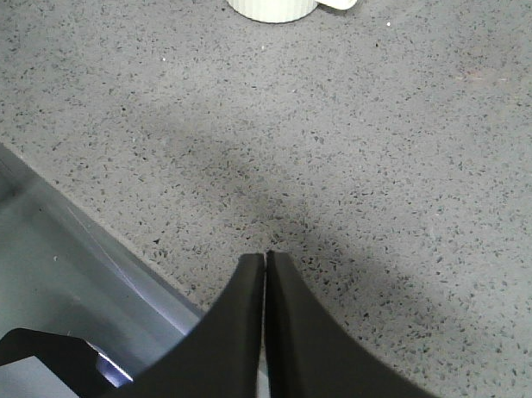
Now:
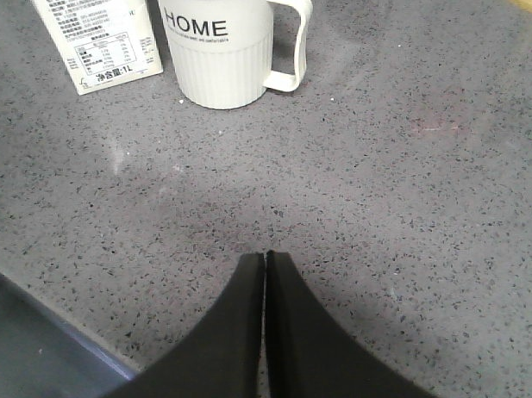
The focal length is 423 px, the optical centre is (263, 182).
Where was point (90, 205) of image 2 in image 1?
[123, 108]
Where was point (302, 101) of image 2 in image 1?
[355, 23]
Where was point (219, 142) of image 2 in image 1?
[261, 58]
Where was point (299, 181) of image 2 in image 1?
[343, 109]
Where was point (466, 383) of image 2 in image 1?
[498, 330]
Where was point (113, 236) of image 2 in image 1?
[145, 143]
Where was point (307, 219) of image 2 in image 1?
[348, 148]
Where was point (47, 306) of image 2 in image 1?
[75, 204]
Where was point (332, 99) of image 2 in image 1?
[388, 24]
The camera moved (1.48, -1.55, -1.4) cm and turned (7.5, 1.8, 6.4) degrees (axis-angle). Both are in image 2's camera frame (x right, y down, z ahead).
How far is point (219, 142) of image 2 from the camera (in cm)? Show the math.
Match in image 1: (261, 58)
Lens distortion: small
Without the rotation = (261, 58) rotated by (-7.5, -1.8, -6.4) degrees = (238, 118)
Shift in y = 118 - 142 = -24 px
Pixels from centre = 118 - 182 = -64 px
Depth = (focal length × move down - pixels from centre × move ahead) / shift = (423 × (-1.55) - (-64) × (-1.4)) / (-24) = (-655.65 - 89.6) / (-24) = -745.25 / (-24) = 31.1 cm
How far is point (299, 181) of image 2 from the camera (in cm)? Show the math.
Match in image 1: (343, 109)
Lens distortion: small
Without the rotation = (343, 109) rotated by (-7.5, -1.8, -6.4) degrees = (323, 158)
Shift in x = 323 - 299 = 24 px
Pixels from centre = 323 - 263 = 60 px
Depth = (focal length × move right - pixels from centre × move ahead) / shift = (423 × 1.48 - 60 × (-1.4)) / 24 = (626.04 - (-84)) / 24 = 710.04 / 24 = 29.6 cm
